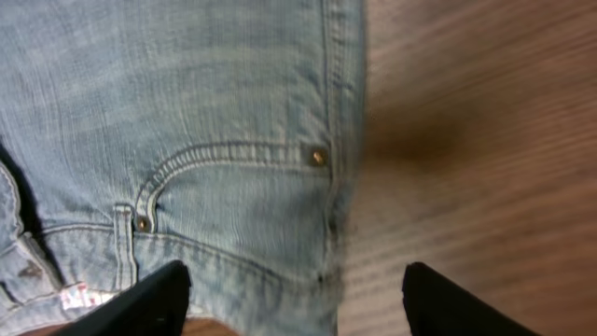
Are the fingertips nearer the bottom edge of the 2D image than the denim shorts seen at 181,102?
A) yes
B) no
A
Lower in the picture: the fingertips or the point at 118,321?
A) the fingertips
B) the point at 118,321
B
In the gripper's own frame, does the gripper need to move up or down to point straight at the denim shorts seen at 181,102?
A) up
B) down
A
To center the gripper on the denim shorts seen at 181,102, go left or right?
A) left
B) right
A
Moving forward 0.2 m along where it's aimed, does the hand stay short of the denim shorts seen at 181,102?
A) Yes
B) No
B
